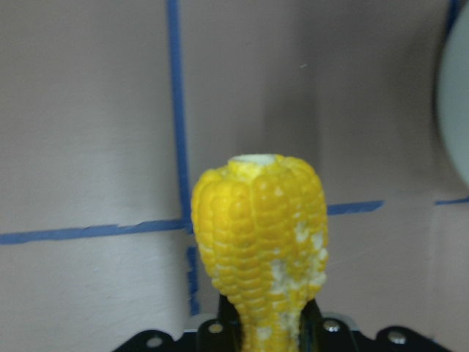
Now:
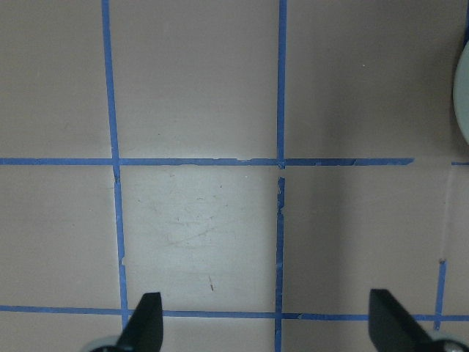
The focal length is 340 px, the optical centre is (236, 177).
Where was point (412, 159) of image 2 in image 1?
[381, 202]
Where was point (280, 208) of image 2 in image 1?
[195, 292]
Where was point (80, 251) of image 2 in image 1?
out of view
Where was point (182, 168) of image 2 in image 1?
[30, 247]
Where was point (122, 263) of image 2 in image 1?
out of view
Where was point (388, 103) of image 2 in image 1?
[341, 123]
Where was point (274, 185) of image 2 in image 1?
[182, 258]
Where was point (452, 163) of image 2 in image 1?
[435, 203]
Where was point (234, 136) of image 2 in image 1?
[110, 191]
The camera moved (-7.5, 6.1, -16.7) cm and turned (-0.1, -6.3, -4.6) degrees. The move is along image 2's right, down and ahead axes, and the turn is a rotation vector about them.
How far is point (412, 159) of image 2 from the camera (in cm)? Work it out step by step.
In image 1: (381, 202)
Lens distortion: small
Corrected for the turn = (381, 202) rotated by (0.1, 6.3, 4.6) degrees = (425, 217)
Parallax in y = 217 - 159 = 58 px
Pixels from centre = 217 - 177 = 40 px
Depth = (focal length * move down - pixels from centre * move ahead) / parallax = (340 * 6.1 - 40 * (-16.7)) / 58 = (2074 - (-668)) / 58 = 2742 / 58 = 47.3 cm
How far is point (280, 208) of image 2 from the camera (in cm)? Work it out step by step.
In image 1: (195, 292)
Lens distortion: small
Corrected for the turn = (195, 292) rotated by (0.1, 6.3, 4.6) degrees = (224, 288)
Parallax in y = 288 - 208 = 80 px
Pixels from centre = 288 - 177 = 111 px
Depth = (focal length * move down - pixels from centre * move ahead) / parallax = (340 * 6.1 - 111 * (-16.7)) / 80 = (2074 - (-1853.7)) / 80 = 3927.7 / 80 = 49.1 cm
